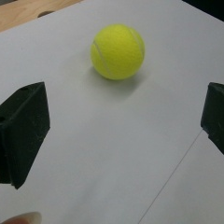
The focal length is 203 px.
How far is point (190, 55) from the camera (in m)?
0.330
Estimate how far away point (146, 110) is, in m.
0.246
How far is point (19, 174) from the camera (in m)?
0.077
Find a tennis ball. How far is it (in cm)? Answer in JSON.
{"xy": [118, 51], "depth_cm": 22.3}
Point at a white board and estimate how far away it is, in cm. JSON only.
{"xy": [111, 159], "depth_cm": 20.3}
